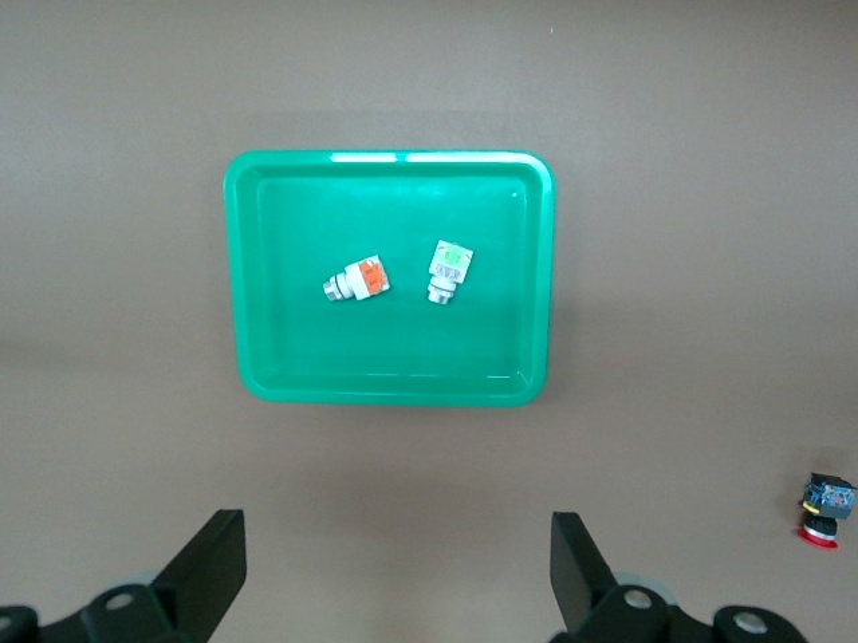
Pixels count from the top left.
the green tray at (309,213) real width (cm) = 33
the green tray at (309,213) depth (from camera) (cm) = 55
